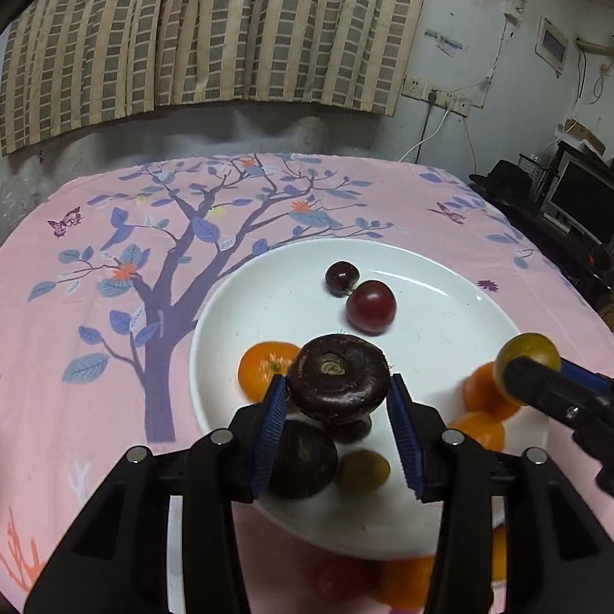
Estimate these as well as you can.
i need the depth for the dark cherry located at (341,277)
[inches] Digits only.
9.4
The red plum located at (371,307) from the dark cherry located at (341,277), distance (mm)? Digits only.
43
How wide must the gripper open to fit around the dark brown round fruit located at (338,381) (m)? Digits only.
0.039
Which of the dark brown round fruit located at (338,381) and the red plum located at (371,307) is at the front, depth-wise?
dark brown round fruit
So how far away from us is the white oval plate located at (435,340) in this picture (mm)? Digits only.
235
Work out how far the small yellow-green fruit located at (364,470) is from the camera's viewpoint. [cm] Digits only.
12.9
